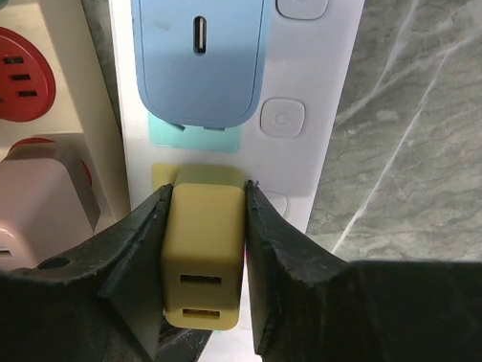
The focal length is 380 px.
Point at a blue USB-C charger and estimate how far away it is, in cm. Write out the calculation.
Position in the image: (200, 25)
Endpoints: (134, 23), (269, 23)
Span in pixels = 269 - 134 = 135 px
True span: about 3.6 cm
Depth = focal length * true span / span in pixels = 380 * 3.6 / 135 = 10.1 cm
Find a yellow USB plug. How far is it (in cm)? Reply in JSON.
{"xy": [203, 255], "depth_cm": 11.4}
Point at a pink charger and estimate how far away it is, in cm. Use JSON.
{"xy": [18, 207], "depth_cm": 11.3}
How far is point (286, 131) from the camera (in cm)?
13.5
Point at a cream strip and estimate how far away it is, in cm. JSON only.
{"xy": [85, 106], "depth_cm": 14.5}
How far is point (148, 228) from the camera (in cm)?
10.5
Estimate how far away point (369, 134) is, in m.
0.17
